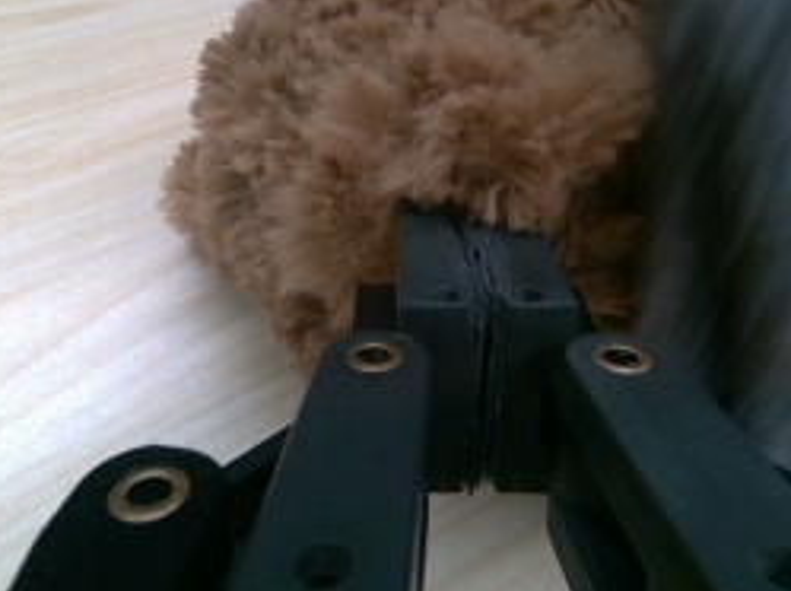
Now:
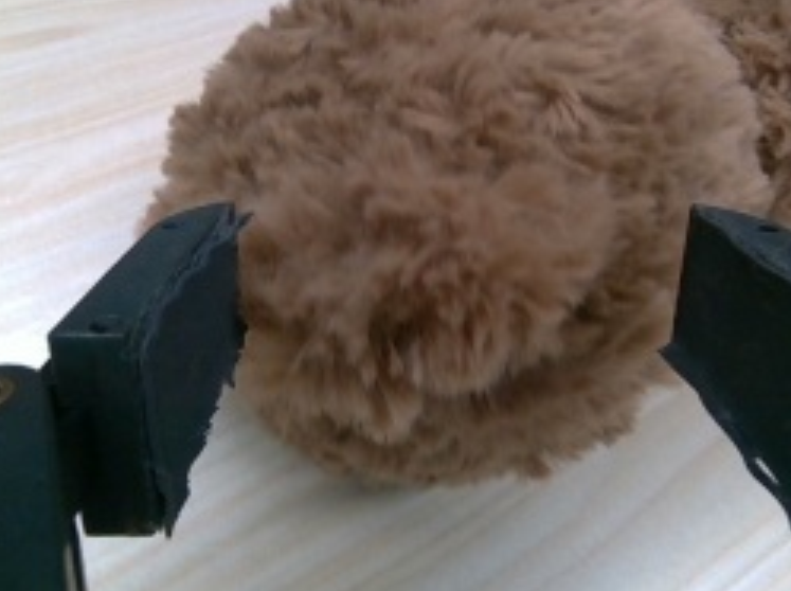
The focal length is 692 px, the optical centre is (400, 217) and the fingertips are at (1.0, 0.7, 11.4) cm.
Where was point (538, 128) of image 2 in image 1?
[580, 22]
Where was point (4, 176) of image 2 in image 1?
[28, 142]
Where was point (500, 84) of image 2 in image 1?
out of view
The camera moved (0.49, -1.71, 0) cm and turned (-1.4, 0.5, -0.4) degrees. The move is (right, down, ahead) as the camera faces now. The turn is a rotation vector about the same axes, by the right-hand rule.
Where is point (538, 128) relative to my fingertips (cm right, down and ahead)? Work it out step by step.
In image 1: (580, 22)
Lens distortion: small
With the camera's turn undone = (580, 22) rotated by (1.4, -0.5, 0.4) degrees = (576, 5)
Parallax in y = 5 - 128 = -123 px
Pixels from centre = 5 - 217 = -212 px
Depth = (focal length * move down - pixels from centre * move ahead) / parallax = (692 * (-1.71) - (-212) * 0) / (-123) = (-1183.32 - 0) / (-123) = -1183.32 / (-123) = 9.6 cm
Right of the camera = (x - centre x) * depth / focal length = (538 - 400) * 9.6 / 692 = 1.9 cm
Down from the camera = (y - centre y) * depth / focal length = (128 - 217) * 9.6 / 692 = -1.2 cm
From the fingertips = (right, down, depth) - fingertips = (1.9, -1.2, 9.6) - (1.0, 0.7, 11.4) = (0.9, -1.9, -1.8) cm
Is that point where the fingertips would close? no
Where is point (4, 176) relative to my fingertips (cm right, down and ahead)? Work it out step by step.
In image 1: (28, 142)
Lens distortion: small
With the camera's turn undone = (28, 142) rotated by (1.4, -0.5, 0.4) degrees = (20, 122)
Parallax in y = 122 - 176 = -54 px
Pixels from centre = 122 - 217 = -95 px
Depth = (focal length * move down - pixels from centre * move ahead) / parallax = (692 * (-1.71) - (-95) * 0) / (-54) = (-1183.32 - 0) / (-54) = -1183.32 / (-54) = 21.9 cm
Right of the camera = (x - centre x) * depth / focal length = (4 - 400) * 21.9 / 692 = -12.5 cm
Down from the camera = (y - centre y) * depth / focal length = (176 - 217) * 21.9 / 692 = -1.3 cm
From the fingertips = (right, down, depth) - fingertips = (-12.5, -1.3, 21.9) - (1.0, 0.7, 11.4) = (-13.5, -2.0, 10.5) cm
Is that point where the fingertips would close? no
